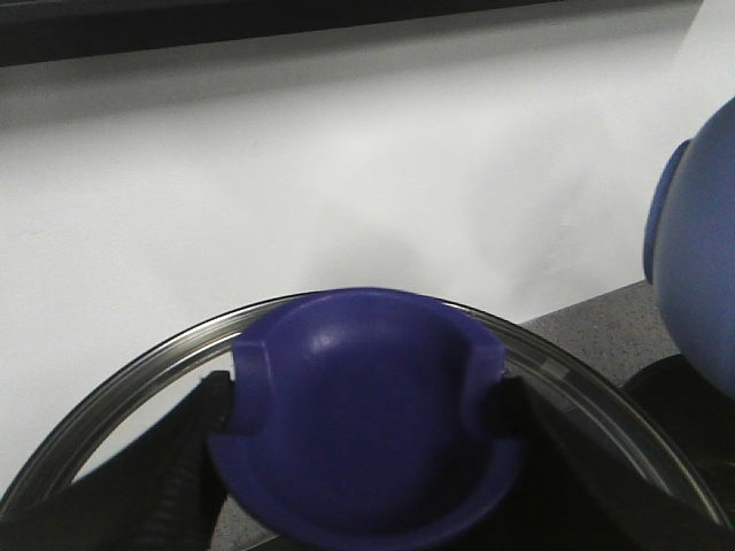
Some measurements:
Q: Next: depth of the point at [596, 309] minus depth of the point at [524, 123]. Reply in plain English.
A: By about 13.9 cm.
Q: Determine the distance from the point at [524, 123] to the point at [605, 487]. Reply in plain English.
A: Approximately 37.6 cm.
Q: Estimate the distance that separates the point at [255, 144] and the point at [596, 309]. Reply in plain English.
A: Around 38.9 cm.
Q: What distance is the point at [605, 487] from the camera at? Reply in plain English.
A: Close to 8.1 cm.
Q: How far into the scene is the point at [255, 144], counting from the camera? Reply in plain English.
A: The point at [255, 144] sits about 33.9 cm away.
